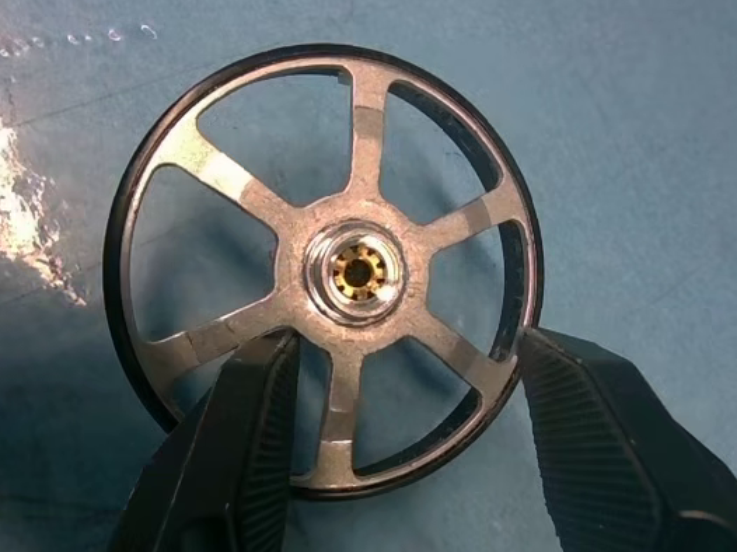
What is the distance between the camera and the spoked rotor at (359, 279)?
0.099 m.
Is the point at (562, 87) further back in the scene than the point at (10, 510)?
Yes.
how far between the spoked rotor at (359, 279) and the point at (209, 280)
0.038 m.
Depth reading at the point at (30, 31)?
0.123 m.
